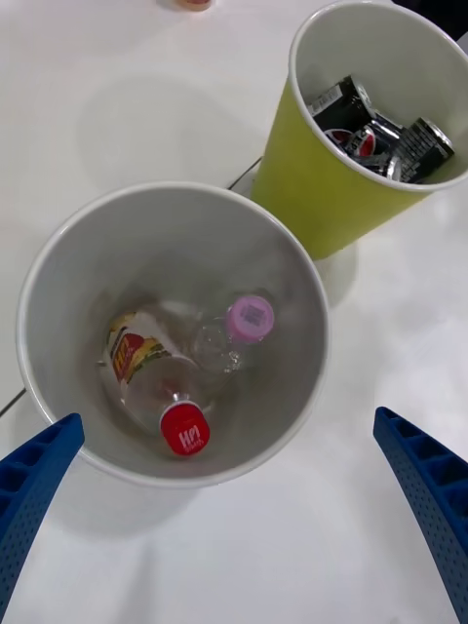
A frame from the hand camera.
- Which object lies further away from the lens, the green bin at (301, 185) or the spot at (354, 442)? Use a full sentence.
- Between the green bin at (301, 185) and the spot at (354, 442), the greater distance from the camera belongs to the spot at (354, 442).
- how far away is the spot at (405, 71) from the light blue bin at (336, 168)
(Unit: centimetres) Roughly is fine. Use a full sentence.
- No light blue bin in view, so I can't say.
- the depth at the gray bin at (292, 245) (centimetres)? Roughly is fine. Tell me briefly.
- The gray bin at (292, 245) sits 29 cm from the camera.
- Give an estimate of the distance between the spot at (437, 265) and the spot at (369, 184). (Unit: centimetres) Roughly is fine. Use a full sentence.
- Measured point to point, the spot at (437, 265) and the spot at (369, 184) are 36 cm apart.
